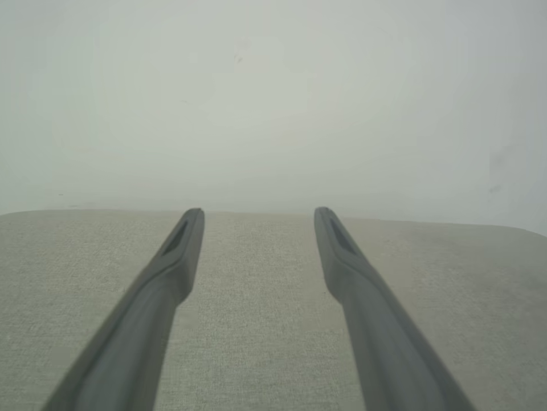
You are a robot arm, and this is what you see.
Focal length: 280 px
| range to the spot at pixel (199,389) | 22 centimeters |
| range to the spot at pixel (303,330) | 28 centimeters |
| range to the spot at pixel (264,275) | 34 centimeters |
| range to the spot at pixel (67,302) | 27 centimeters |
